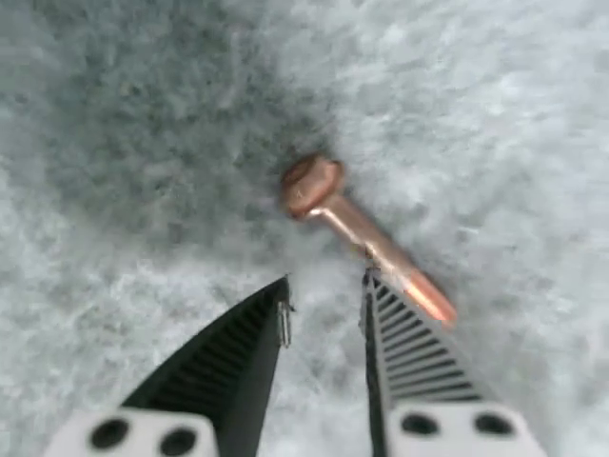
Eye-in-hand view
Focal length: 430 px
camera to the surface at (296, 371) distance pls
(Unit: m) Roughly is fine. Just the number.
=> 0.14
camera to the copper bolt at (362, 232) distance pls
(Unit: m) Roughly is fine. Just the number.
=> 0.13
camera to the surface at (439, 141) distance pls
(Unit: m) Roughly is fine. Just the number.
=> 0.13
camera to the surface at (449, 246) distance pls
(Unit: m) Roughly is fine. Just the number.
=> 0.14
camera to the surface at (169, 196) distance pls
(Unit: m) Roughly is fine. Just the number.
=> 0.12
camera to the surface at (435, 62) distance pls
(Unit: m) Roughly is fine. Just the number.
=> 0.12
